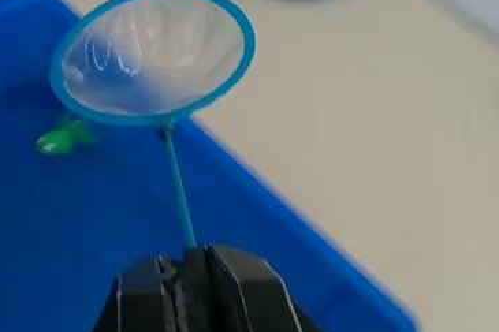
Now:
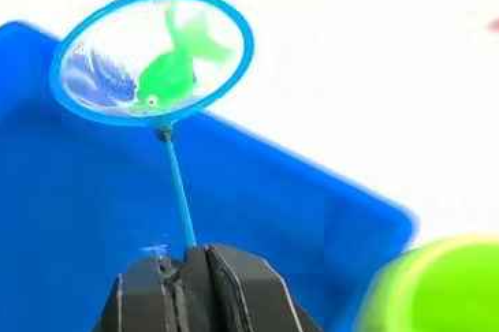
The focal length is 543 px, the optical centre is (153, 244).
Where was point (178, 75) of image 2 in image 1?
moved
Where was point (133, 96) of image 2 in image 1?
moved
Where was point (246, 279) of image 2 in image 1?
on the gripper
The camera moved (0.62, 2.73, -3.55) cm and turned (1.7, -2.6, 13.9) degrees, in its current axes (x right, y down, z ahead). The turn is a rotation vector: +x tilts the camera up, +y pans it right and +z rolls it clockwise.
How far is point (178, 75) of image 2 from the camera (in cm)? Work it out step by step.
In image 1: it moved, so can't triangulate
Estimated depth ≈ 19.8 cm
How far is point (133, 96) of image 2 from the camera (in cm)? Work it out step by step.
In image 1: it moved, so can't triangulate
Estimated depth ≈ 19.7 cm
